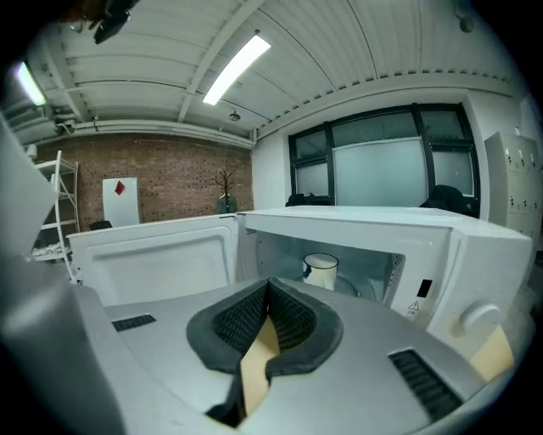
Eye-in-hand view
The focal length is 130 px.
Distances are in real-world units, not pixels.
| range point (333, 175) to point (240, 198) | 2.34 meters |
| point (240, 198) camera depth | 3.43 meters |
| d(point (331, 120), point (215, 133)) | 2.42 meters |
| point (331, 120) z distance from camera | 2.07 meters |
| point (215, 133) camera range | 2.36 meters |
